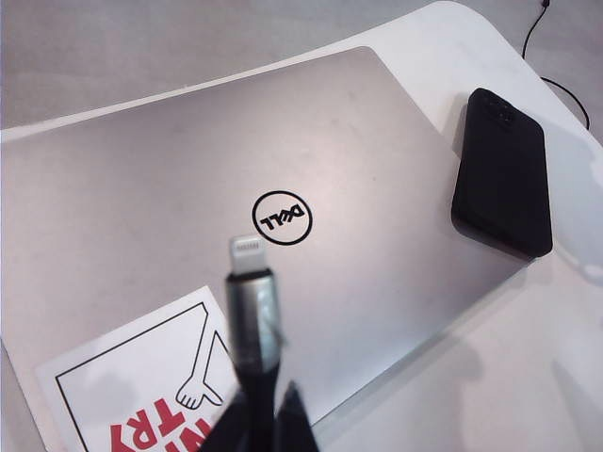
[INFO] closer to viewer the surface at column 473, row 313 vs the surface at column 460, row 428: The surface at column 460, row 428.
[INFO] camera depth of the surface at column 524, row 125: 40.0 centimetres.
[INFO] measured depth of the surface at column 33, row 330: 21.2 centimetres.
[INFO] estimated depth of the surface at column 355, row 378: 24.6 centimetres.
